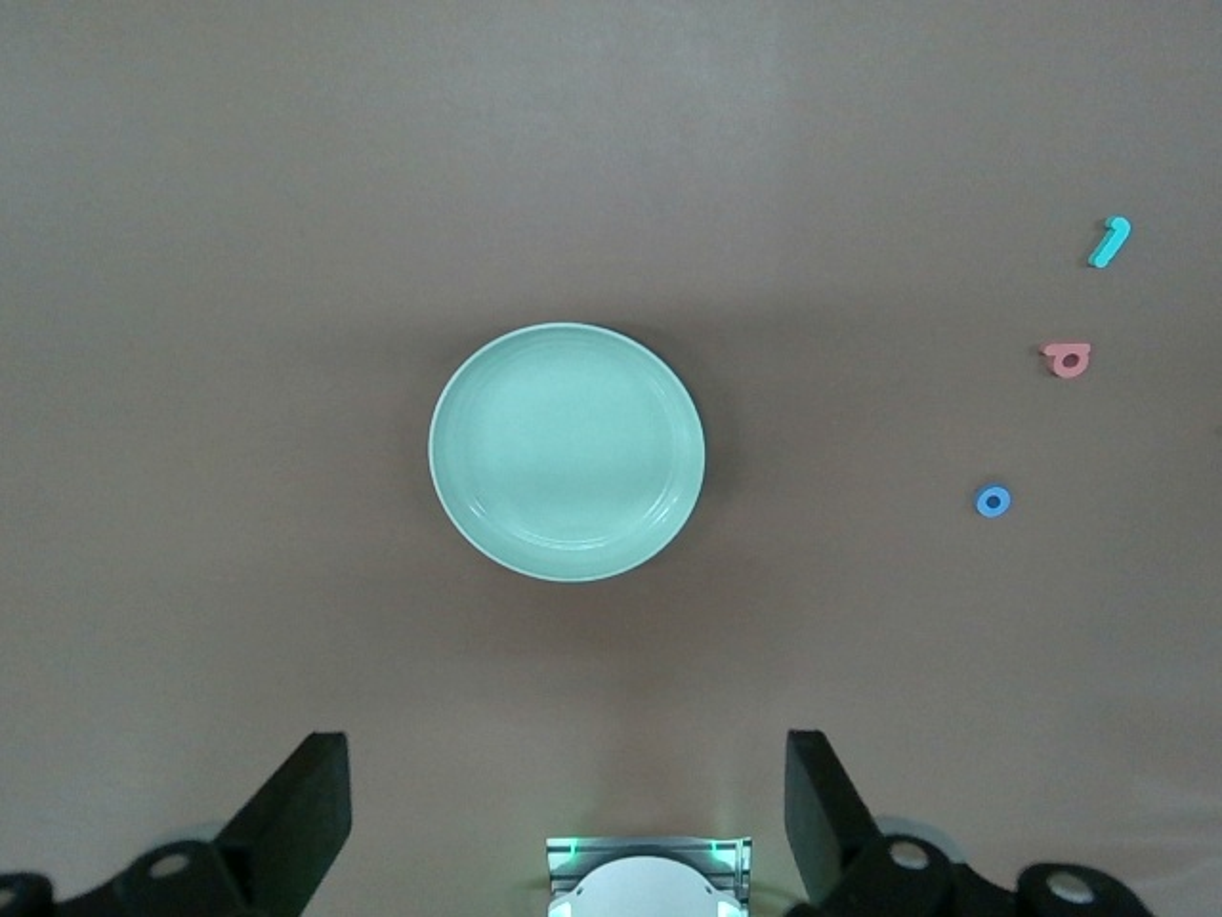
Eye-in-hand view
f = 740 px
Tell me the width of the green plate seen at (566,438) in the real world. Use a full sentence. The real-world width of the green plate seen at (566,438) is close to 19.7 centimetres.
